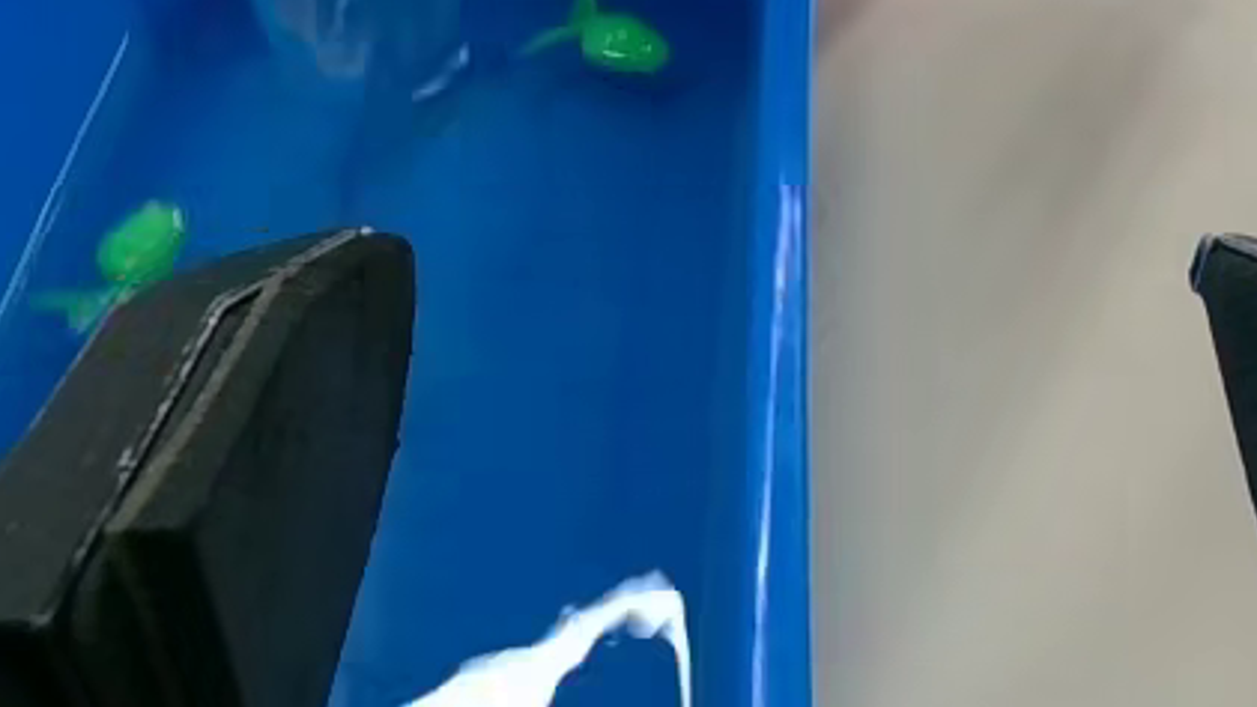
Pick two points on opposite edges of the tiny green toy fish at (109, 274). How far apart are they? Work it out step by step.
Real span ≈ 3.3 cm
Edge pixels: (64, 311), (183, 216)
Span in pixels = sqrt((183 - 64)^2 + (311 - 216)^2) = 152 px
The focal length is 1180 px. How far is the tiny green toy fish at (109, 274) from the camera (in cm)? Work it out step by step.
Distance = focal length * real span / span in pixels = 1180 * 3.3 / 152 = 25.6 cm
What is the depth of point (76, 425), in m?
0.06
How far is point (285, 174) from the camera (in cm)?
28.8
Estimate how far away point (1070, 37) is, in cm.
35.9
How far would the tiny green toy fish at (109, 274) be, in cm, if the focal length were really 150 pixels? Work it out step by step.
Distance = focal length * real span / span in pixels = 150 * 3.3 / 152 = 3.3 cm
